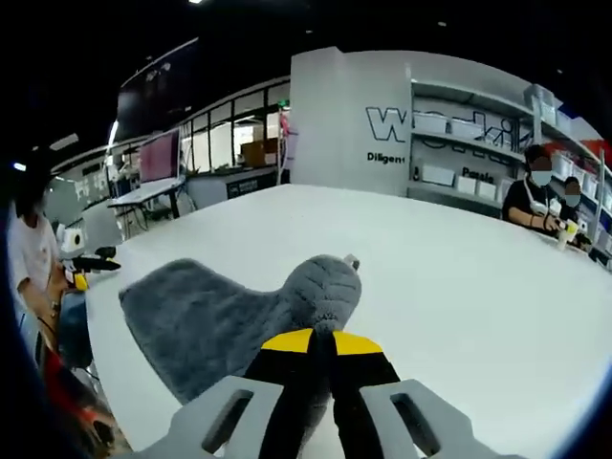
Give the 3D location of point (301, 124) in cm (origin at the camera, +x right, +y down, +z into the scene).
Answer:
(-21.2, -157.1, 248.4)

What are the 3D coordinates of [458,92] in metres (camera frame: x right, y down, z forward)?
(1.465, -1.513, 1.283)

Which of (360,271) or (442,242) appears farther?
(442,242)

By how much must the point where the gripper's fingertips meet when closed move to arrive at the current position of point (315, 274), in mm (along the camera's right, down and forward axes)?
(-13, -31, 7)

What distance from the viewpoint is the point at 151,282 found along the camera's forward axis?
0.257 m

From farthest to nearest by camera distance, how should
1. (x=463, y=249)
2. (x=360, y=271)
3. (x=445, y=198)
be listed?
(x=445, y=198)
(x=463, y=249)
(x=360, y=271)

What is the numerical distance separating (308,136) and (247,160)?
1264mm

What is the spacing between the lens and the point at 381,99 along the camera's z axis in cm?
206.5

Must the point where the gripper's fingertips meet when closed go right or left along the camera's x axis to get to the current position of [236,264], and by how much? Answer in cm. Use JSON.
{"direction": "left", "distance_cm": 17.3}

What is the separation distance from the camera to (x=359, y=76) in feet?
6.554

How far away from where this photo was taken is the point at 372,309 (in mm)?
276

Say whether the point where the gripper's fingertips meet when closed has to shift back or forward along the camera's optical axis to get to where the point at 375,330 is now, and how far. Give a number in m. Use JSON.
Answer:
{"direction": "forward", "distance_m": 0.111}

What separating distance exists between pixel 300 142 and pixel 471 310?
2.795 metres

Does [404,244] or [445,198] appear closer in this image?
[404,244]

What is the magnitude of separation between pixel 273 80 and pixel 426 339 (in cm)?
408.5

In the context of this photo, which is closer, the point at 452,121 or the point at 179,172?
the point at 179,172

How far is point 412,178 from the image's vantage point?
214.4 cm

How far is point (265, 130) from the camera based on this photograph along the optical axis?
341.6 centimetres

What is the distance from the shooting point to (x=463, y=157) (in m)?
1.871

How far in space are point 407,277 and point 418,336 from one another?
13.8 cm

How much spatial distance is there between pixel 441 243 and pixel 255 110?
13.669 feet

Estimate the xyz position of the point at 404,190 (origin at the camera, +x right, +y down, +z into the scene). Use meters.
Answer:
(1.128, -0.616, 2.408)

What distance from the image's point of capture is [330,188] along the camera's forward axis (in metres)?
1.084

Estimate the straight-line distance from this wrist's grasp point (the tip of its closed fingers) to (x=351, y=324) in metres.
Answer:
0.141

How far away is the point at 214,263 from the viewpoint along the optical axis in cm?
38.3

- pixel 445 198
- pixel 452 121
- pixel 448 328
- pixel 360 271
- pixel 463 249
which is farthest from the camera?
pixel 445 198

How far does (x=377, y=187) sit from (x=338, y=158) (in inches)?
25.41
